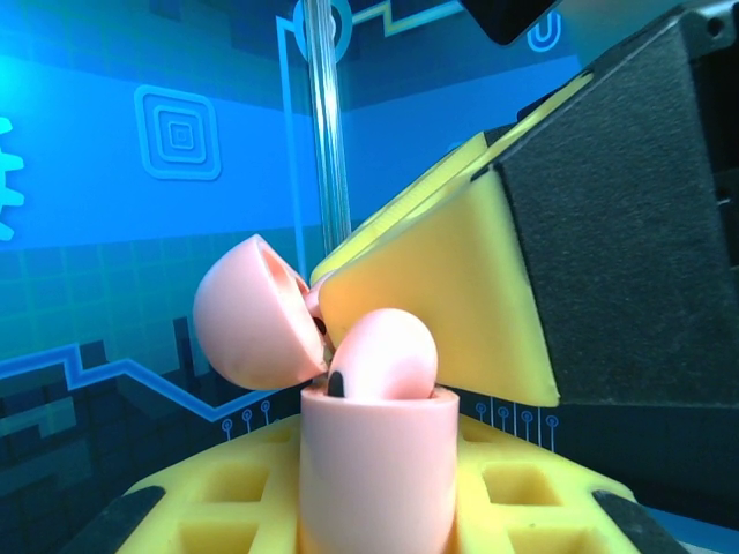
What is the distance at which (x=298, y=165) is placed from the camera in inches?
30.18

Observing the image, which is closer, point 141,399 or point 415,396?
point 415,396

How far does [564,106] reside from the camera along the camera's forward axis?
0.061 metres

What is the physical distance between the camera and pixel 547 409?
2.158 ft

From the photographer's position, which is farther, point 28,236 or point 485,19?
point 28,236

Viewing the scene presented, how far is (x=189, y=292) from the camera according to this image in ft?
1.982

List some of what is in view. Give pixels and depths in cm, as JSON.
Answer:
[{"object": "pink charging case", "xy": [375, 473], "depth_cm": 5.9}]

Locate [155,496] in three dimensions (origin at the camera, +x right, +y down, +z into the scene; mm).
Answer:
(-33, 34, 69)

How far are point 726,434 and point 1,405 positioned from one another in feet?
2.628

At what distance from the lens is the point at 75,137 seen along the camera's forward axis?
1.615 feet

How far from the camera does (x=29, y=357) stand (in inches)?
17.95

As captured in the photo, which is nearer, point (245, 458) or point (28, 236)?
point (245, 458)

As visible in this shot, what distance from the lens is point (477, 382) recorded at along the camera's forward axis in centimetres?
6.8

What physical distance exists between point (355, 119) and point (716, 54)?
2.467ft

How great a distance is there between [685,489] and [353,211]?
62.9 cm

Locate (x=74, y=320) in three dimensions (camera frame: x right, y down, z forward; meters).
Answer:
(-0.325, 0.048, 0.490)

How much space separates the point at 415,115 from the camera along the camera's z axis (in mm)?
714

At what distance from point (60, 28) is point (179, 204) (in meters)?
0.222
